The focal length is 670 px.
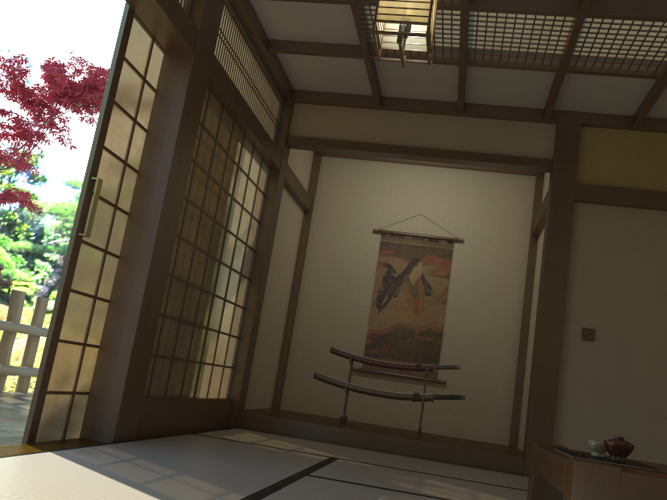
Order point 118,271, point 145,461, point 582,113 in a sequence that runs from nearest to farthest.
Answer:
1. point 145,461
2. point 118,271
3. point 582,113

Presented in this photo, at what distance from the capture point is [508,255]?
6.83m

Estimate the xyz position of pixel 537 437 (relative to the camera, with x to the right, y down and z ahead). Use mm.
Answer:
(1563, 1433, 5066)

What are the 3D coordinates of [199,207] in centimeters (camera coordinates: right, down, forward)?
(-89, -29, 448)

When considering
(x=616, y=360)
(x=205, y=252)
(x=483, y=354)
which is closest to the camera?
(x=205, y=252)

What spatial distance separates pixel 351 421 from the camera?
666 cm

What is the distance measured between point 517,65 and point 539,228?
2069mm

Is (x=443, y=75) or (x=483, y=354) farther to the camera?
(x=483, y=354)

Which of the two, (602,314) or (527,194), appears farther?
(527,194)

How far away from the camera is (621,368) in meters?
5.15

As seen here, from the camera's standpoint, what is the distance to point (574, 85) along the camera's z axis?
516 cm

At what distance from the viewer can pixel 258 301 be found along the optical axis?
5721 mm

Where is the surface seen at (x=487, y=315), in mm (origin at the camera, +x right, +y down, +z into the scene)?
(1564, 665, 6734)

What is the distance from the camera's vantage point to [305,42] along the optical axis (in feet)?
17.0

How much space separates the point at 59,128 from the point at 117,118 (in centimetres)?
465

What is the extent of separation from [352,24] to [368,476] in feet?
10.2

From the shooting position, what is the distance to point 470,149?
573cm

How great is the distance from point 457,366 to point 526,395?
80 cm

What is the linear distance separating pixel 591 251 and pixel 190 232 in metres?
3.19

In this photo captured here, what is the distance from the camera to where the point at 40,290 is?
1011 cm

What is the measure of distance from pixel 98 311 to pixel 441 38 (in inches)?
116

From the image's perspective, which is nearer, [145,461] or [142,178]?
[145,461]

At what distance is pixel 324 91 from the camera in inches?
236
